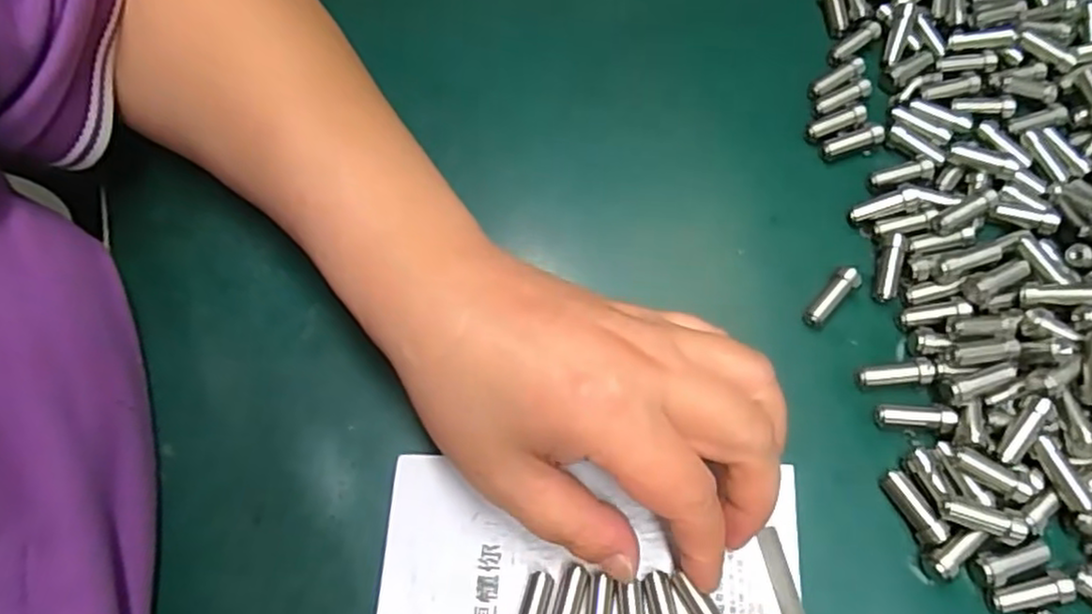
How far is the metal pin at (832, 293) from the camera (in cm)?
28.0
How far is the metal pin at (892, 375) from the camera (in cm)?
26.9
